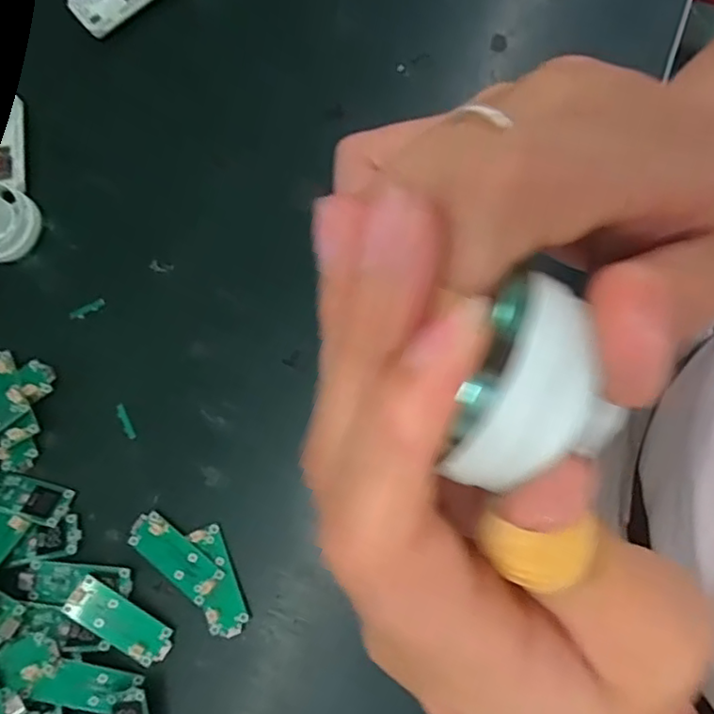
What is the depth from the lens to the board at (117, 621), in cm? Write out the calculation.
Opposite edges: (71, 591), (167, 655)
Real size parallel to the image plane: about 5.3 cm
Size in pixels = sqrt((167 - 71)^2 + (655 - 591)^2) = 115 px
Focal length: about 610 px
Distance from the camera = focal length * real size / size in pixels = 610 * 5.3 / 115 = 28.1 cm
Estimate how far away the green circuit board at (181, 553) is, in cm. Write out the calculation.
Opposite edges: (136, 521), (211, 591)
Real size parallel to the image plane: about 4.9 cm
Size in pixels = sqrt((211 - 136)^2 + (591 - 521)^2) = 103 px
Distance from the camera = focal length * real size / size in pixels = 610 * 4.9 / 103 = 29.0 cm
